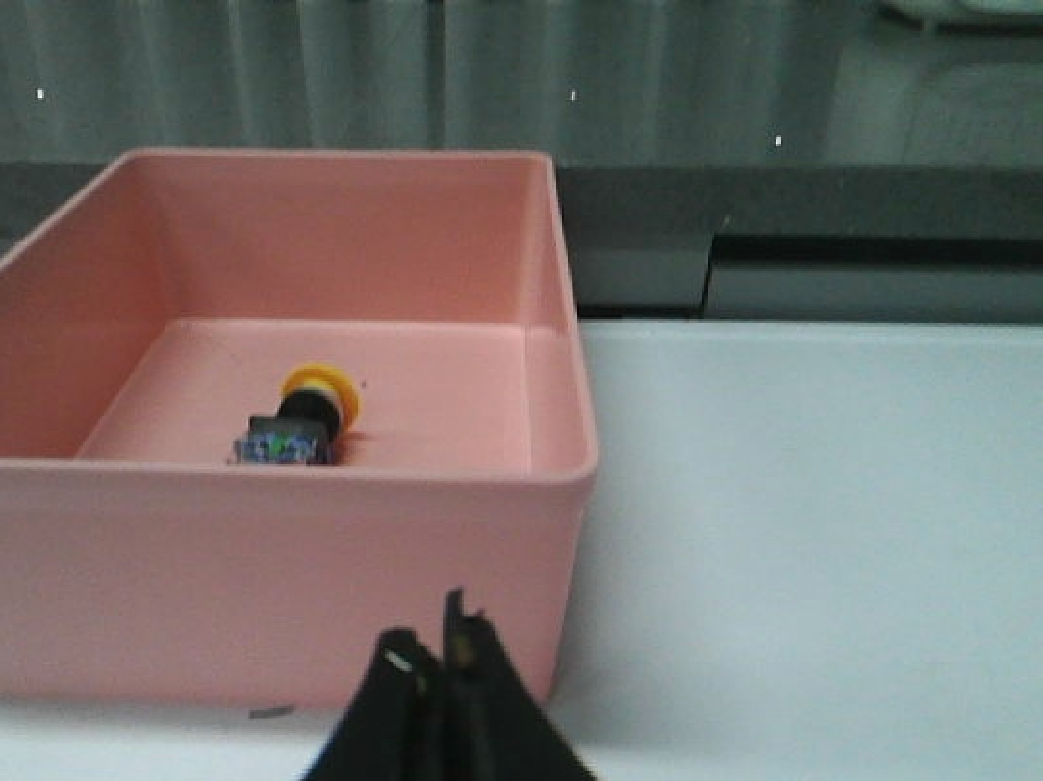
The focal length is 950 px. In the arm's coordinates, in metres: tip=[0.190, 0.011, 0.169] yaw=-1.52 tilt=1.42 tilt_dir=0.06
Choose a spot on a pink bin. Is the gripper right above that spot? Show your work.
Pink bin: pixel (228, 560)
Spot straight below the gripper: below the picture
Offset right in the picture ≈ -0.066 m
Offset up in the picture ≈ 0.145 m
Picture right, in the arm's axes = (cos(yaw), sin(yaw)) = (cos(-1.52), sin(-1.52)) = (0.051, -0.999)
Picture up, in the arm's axes = (-sin(yaw), cos(yaw)) = (0.999, 0.051)
Move = offset right * picture right + offset up * picture up = -0.066 * (0.051, -0.999) + 0.145 * (0.999, 0.051) = (0.141, 0.073) m
Target = tip + move = (0.190, 0.011) + (0.141, 0.073) = (0.331, 0.084) m
Length of the move = sqrt(0.141^2 + 0.073^2) = 0.159 m
Lined up (within 0.02 m)? 0.159 >= 0.02, so no
